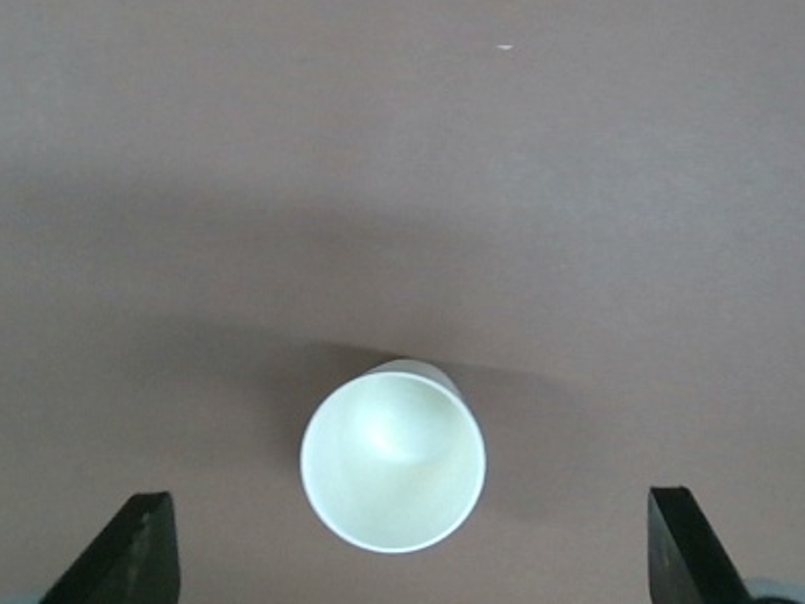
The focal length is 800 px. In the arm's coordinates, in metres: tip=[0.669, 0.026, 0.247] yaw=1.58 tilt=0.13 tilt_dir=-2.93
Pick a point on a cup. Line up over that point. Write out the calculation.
Cup: pixel (394, 462)
Spot straight below the gripper: (451, 331)
Error right in the picture ≈ -0.030 m
Error up in the picture ≈ -0.066 m
Picture right, in the arm's axes = (cos(yaw), sin(yaw)) = (cos(1.58), sin(1.58)) = (-0.009, 1.000)
Picture up, in the arm's axes = (-sin(yaw), cos(yaw)) = (-1.000, -0.009)
Move = error right · picture right + error up · picture up = -0.030 · (-0.009, 1.000) + (-0.066) · (-1.000, -0.009) = (0.066, -0.029) m
Goal = tip + move = (0.669, 0.026) + (0.066, -0.029) = (0.735, -0.003) m
Length of the move = √(0.066² + (-0.029)²) = 0.072 m
Lined up already (within 0.02 m)? 0.072 ≥ 0.02, so no
